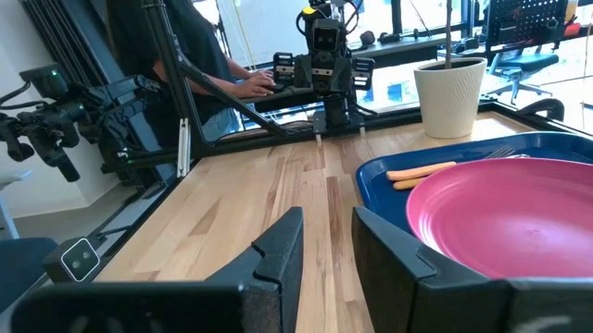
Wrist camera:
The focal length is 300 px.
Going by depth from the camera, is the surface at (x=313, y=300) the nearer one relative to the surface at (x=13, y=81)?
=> Yes.
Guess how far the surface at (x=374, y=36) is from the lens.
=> 1400 millimeters.
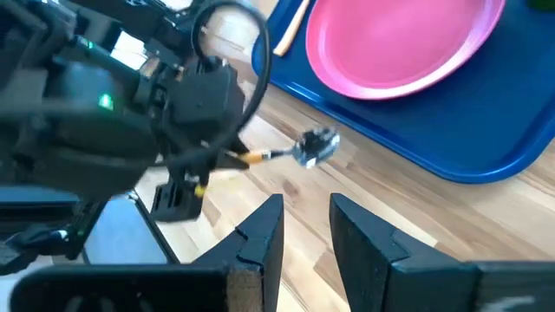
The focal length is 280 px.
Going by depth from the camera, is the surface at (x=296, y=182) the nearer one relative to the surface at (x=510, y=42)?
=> No.
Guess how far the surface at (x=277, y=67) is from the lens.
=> 513 millimeters.
